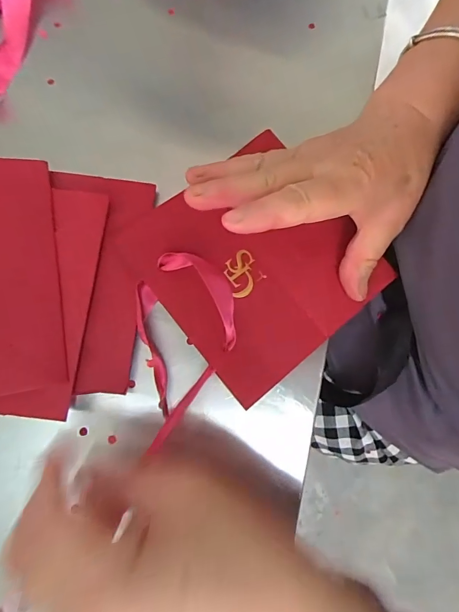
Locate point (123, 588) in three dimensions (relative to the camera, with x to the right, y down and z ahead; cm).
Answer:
(-3.4, 9.1, 12.4)

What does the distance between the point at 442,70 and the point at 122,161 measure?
2.499 ft

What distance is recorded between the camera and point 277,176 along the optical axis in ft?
0.658

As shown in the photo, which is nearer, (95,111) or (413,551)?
(95,111)

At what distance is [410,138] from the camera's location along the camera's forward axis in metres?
0.210

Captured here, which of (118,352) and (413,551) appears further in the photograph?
(413,551)

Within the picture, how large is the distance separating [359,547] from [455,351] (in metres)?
0.931

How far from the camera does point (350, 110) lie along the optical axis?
0.871 m

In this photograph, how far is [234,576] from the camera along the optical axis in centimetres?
13.5

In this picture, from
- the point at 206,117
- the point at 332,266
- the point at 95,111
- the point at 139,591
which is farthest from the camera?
the point at 206,117

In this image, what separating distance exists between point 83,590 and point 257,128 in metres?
0.938

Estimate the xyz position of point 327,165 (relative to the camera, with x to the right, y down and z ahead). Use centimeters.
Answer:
(5.5, -8.0, 20.1)

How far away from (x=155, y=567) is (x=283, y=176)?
0.607 feet

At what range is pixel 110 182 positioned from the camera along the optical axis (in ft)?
0.808

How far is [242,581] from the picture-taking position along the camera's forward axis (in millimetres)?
135

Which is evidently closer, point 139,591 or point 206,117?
point 139,591

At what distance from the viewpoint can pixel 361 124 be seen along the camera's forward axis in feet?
0.711

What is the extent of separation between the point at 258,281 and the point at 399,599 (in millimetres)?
999

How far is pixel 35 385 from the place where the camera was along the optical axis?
0.698 feet

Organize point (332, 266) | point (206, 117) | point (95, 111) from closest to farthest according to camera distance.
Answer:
point (332, 266)
point (95, 111)
point (206, 117)

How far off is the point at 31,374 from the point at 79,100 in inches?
26.79

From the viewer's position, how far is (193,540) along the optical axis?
141 mm

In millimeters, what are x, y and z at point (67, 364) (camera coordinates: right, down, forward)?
(-95, 34, 220)
